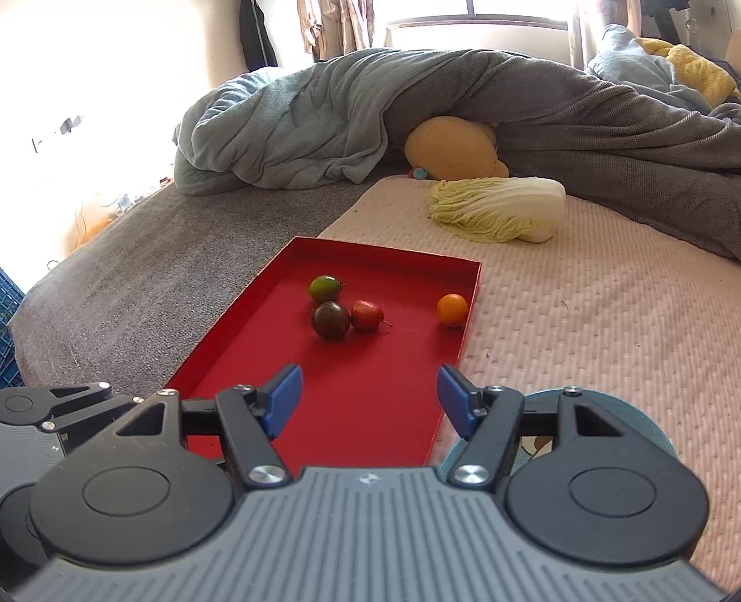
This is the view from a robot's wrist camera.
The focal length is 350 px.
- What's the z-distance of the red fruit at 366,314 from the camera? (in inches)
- 13.3in
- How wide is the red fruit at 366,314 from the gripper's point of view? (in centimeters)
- 3.3cm
